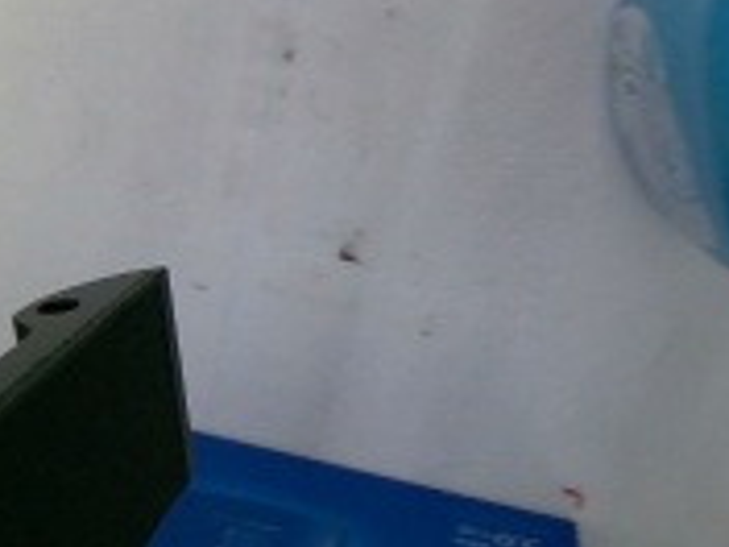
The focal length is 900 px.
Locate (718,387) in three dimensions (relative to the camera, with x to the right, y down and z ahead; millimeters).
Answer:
(143, 46, 345)

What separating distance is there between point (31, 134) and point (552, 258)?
0.646 feet

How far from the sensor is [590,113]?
32.6cm

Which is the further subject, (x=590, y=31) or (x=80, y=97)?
(x=80, y=97)

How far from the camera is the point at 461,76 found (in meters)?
0.329

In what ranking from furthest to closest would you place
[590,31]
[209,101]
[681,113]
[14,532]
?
[209,101], [590,31], [681,113], [14,532]

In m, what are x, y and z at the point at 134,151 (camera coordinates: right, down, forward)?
(-0.082, -0.045, 0.351)

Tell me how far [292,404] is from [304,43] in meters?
0.139

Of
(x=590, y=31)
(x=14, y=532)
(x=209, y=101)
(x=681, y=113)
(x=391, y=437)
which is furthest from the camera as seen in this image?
(x=391, y=437)

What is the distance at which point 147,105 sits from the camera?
1.135ft

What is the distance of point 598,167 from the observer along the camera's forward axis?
330 mm

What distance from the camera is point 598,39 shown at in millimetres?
319

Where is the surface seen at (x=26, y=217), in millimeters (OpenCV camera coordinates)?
(-122, -21, 363)

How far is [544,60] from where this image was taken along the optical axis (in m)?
0.324

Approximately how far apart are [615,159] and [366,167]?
0.093 metres

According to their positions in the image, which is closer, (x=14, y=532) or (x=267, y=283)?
(x=14, y=532)

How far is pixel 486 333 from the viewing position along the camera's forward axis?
35.2cm

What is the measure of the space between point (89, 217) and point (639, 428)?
0.228 metres

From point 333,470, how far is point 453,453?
48mm

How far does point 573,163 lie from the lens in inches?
13.05

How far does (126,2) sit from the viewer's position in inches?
13.29

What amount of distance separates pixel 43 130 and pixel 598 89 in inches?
7.99

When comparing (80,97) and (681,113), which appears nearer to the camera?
(681,113)
